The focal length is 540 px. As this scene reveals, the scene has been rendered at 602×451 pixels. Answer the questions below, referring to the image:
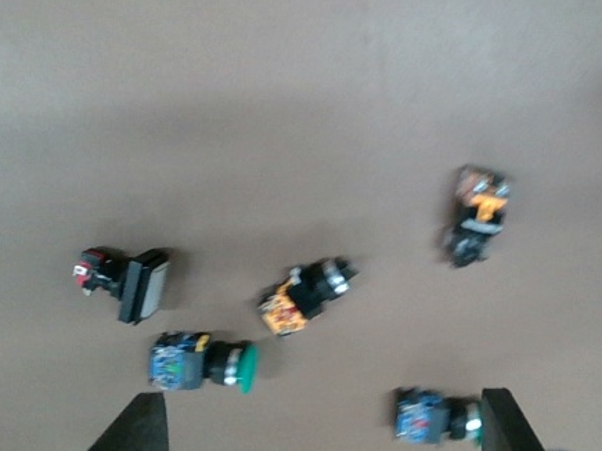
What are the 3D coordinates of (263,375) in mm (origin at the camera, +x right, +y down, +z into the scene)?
(-30, 124, 454)

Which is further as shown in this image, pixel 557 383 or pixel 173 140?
pixel 557 383

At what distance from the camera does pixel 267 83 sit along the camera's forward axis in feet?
1.285

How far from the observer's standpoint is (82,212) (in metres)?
0.423

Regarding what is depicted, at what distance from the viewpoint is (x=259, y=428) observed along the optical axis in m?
0.468

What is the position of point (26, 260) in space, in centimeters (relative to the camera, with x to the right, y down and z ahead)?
(-20.8, 2.6, 43.5)

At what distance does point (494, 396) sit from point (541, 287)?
0.324m

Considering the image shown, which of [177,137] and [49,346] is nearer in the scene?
[177,137]

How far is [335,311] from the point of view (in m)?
0.437

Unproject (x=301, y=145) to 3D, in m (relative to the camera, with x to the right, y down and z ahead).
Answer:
(0.001, -0.060, 0.403)

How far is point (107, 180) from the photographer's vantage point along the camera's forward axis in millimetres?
416

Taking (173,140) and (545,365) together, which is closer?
(173,140)

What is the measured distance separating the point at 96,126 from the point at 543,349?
1.308 feet

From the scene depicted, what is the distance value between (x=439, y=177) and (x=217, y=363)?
222 mm

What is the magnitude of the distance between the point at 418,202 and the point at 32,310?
31.4cm

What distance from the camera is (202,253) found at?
428mm

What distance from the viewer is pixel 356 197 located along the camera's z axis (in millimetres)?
411

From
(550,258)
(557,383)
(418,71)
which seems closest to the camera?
(418,71)

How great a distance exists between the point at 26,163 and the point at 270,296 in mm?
204

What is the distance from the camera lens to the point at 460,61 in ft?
1.251

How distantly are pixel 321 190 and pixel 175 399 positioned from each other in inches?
8.45

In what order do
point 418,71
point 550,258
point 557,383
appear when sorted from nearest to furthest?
1. point 418,71
2. point 550,258
3. point 557,383

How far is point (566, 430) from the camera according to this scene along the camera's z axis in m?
0.460
